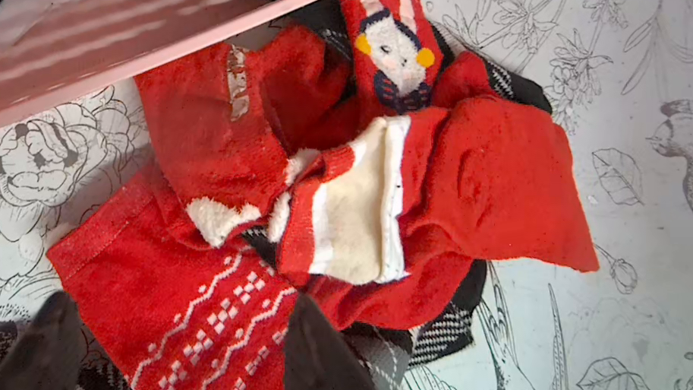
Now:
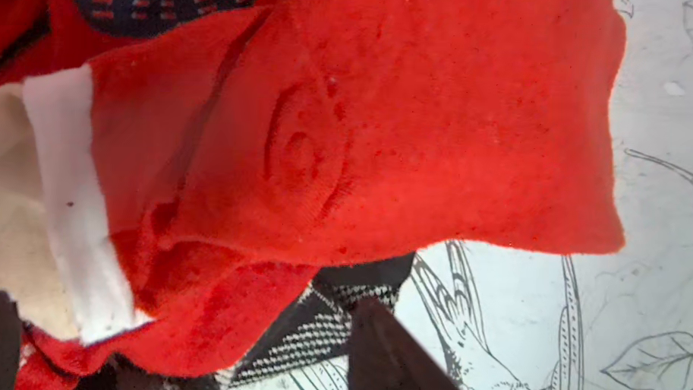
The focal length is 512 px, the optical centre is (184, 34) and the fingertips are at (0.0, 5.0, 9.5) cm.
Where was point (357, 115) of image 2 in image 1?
[494, 171]
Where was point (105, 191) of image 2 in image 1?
[403, 188]
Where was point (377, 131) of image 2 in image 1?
[501, 181]
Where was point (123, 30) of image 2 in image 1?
[392, 106]
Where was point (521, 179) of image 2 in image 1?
[555, 221]
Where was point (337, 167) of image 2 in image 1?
[485, 198]
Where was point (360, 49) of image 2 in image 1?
[493, 137]
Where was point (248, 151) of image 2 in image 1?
[452, 181]
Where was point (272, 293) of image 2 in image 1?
[456, 271]
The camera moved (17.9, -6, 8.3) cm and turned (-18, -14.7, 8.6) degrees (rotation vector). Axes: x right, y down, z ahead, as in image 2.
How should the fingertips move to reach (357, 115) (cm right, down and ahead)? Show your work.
Same point in image 1: (494, 171)
Lens distortion: small
With the camera's turn undone = (494, 171) rotated by (18, 14.7, -8.6) degrees = (710, -50)
Disparity in x = 710 - 357 = 353 px
Pixels from centre = 710 - 184 = 526 px
Depth = (focal length * move right - pixels from centre * move ahead) / disparity = (512 * 17.9 - 526 * 8.3) / 353 = (9164.8 - 4365.8) / 353 = 4799 / 353 = 13.6 cm
Right of the camera ~ 4.6 cm
Down from the camera ~ 2.0 cm
From the fingertips = (right, down, depth) - fingertips = (4.6, 2.0, 13.6) - (0.0, 5.0, 9.5) = (4.6, -3.0, 4.1) cm
Between the fingers? no
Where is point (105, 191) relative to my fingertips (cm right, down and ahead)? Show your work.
Same point in image 1: (403, 188)
Lens distortion: small
With the camera's turn undone = (403, 188) rotated by (18, 14.7, -8.6) degrees = (582, -15)
Disparity in x = 582 - 105 = 477 px
Pixels from centre = 582 - 184 = 398 px
Depth = (focal length * move right - pixels from centre * move ahead) / disparity = (512 * 17.9 - 398 * 8.3) / 477 = (9164.8 - 3303.4) / 477 = 5861.4 / 477 = 12.3 cm
Right of the camera ~ -1.9 cm
Down from the camera ~ 3.5 cm
From the fingertips = (right, down, depth) - fingertips = (-1.9, 3.5, 12.3) - (0.0, 5.0, 9.5) = (-1.9, -1.5, 2.8) cm
Between the fingers? no
